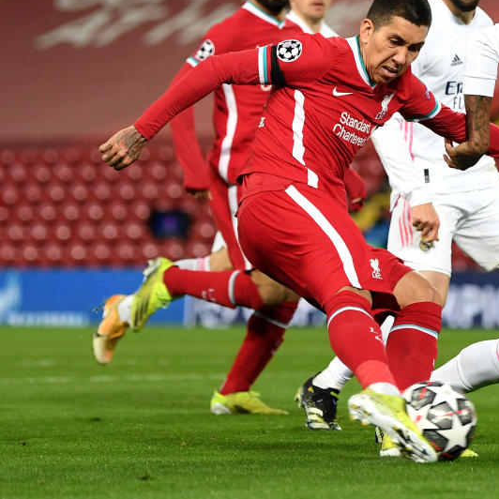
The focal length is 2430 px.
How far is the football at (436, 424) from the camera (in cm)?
806.2
